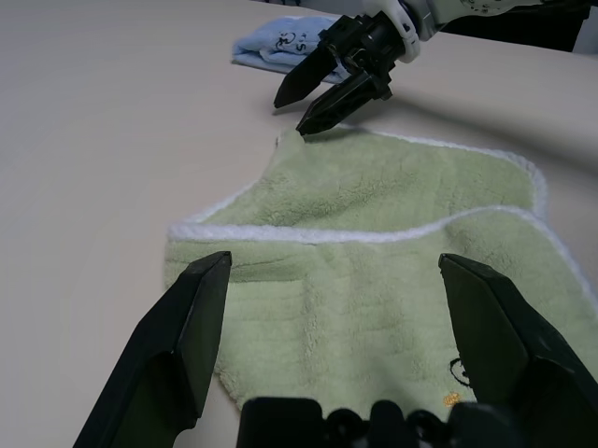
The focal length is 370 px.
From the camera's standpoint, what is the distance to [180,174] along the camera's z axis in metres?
0.253

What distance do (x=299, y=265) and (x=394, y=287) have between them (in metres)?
0.052

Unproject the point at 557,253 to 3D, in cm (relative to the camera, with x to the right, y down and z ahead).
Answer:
(13.5, 1.2, 19.0)

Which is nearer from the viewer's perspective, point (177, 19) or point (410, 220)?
point (410, 220)

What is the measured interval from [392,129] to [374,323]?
0.207 m

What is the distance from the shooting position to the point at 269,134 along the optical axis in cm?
30.4

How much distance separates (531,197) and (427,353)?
0.164 m

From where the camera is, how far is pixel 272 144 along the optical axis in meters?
0.294

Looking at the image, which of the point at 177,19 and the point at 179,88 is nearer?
the point at 179,88

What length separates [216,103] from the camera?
1.118ft

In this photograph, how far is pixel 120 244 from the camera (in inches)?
8.01

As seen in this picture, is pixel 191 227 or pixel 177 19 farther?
pixel 177 19

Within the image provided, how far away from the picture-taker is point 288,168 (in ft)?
0.821

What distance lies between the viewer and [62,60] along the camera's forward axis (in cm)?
40.0

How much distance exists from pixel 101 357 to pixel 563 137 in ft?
1.302

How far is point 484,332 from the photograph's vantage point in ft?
0.290

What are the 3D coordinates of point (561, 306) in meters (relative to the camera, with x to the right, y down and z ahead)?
(0.129, 0.038, 0.180)
